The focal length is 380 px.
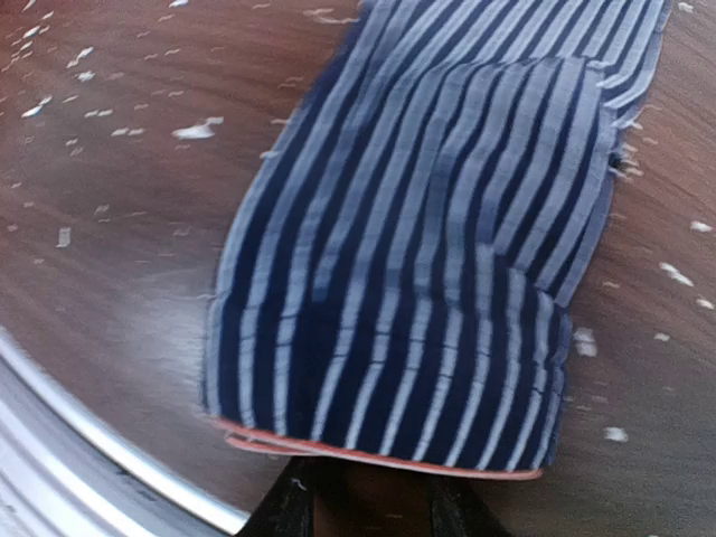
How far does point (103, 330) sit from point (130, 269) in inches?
0.94

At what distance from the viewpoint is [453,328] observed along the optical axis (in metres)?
0.094

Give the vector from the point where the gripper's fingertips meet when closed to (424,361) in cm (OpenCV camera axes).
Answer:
(1.4, -3.0, 0.1)

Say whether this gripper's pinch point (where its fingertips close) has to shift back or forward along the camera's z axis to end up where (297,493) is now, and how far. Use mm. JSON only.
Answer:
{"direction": "back", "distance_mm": 20}

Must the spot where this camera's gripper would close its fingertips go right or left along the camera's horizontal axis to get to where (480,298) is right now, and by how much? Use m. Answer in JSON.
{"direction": "right", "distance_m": 0.029}

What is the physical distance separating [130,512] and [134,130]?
0.139 meters

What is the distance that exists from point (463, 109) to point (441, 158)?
17mm

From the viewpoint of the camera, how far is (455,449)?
0.291 feet

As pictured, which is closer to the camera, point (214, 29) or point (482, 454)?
point (482, 454)

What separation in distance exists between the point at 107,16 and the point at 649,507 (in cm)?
29.1

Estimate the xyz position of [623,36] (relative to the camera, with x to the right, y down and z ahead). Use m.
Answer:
(0.096, -0.084, 0.099)

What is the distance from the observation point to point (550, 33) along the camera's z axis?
101 mm

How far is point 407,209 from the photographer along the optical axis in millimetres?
99

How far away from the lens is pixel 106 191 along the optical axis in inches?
4.31

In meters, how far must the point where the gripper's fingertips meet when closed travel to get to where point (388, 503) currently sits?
0.014

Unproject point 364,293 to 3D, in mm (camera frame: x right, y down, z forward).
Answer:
(0, 7, 97)

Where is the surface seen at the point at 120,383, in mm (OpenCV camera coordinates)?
(-80, 39, 103)

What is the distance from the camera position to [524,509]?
90mm

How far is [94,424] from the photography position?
117 mm

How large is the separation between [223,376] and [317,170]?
6.3 cm

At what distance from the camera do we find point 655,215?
0.307 feet

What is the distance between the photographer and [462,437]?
89 millimetres

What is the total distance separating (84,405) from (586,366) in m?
0.164

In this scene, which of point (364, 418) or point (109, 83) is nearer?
point (364, 418)
